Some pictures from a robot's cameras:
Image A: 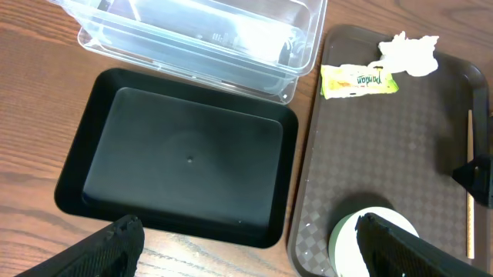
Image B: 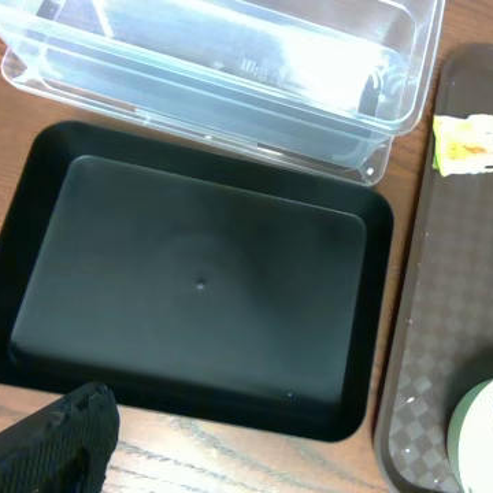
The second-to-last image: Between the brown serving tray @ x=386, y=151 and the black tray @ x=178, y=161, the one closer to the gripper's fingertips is the black tray.
